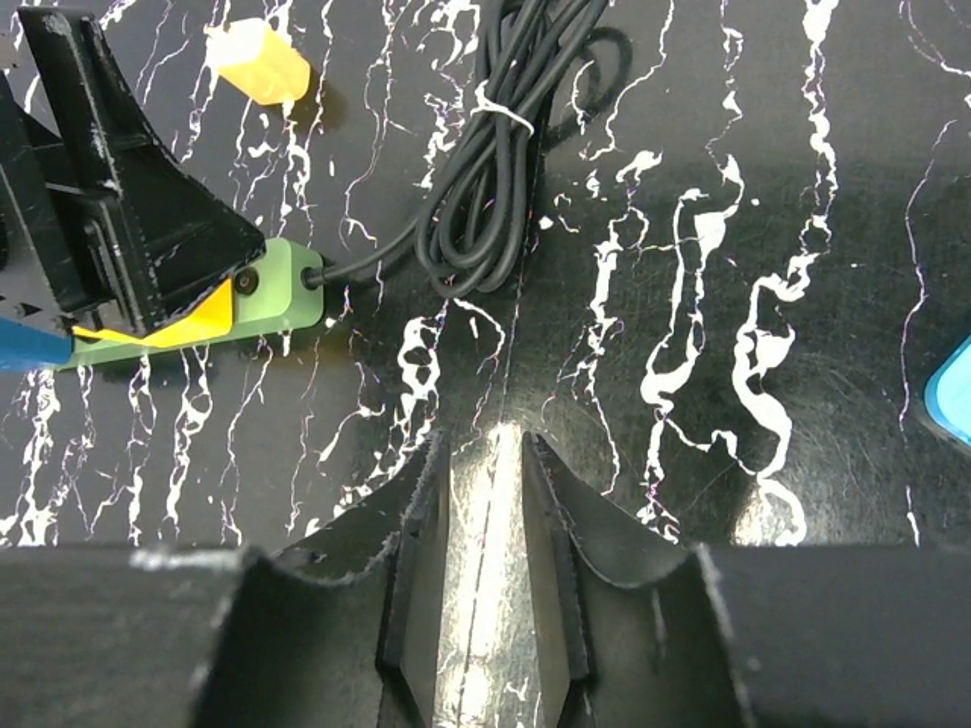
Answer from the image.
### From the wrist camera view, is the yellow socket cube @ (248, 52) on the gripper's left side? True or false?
True.

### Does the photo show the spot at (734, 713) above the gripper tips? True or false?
False.

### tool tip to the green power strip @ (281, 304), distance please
214mm.

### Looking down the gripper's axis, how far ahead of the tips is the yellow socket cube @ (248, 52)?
276mm.

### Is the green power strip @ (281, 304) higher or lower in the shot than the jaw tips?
Higher.

